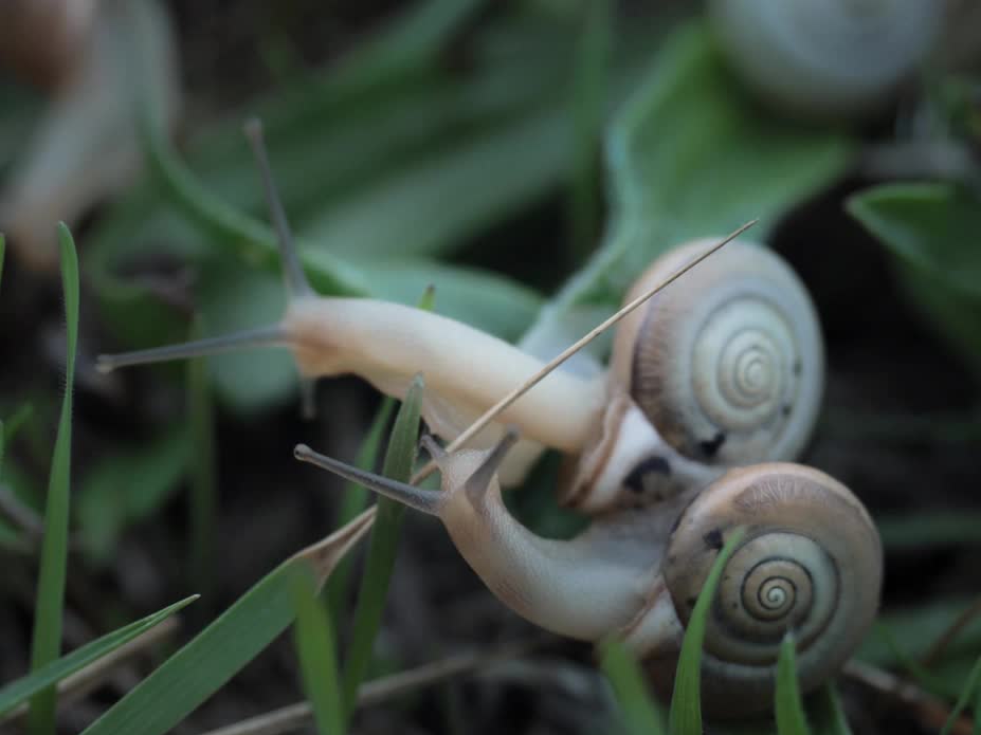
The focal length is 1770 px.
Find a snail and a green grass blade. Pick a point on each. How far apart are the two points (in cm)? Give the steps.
Snail: pixel (612, 423), depth ≈ 9.5 cm
Green grass blade: pixel (382, 546), depth ≈ 9.1 cm
Difference in the image plane ≈ 1.4 cm
Depth difference = 9.5 − 9.1 = 0.4 cm
Straight-line distance = √(difference in the image plane² + depth difference²) = √(1.4² + 0.4²) = 1.5 cm
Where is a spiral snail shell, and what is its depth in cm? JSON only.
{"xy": [704, 379], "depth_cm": 9.4}
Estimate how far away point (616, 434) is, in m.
0.10
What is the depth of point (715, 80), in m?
0.12
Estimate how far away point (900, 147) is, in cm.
12.3
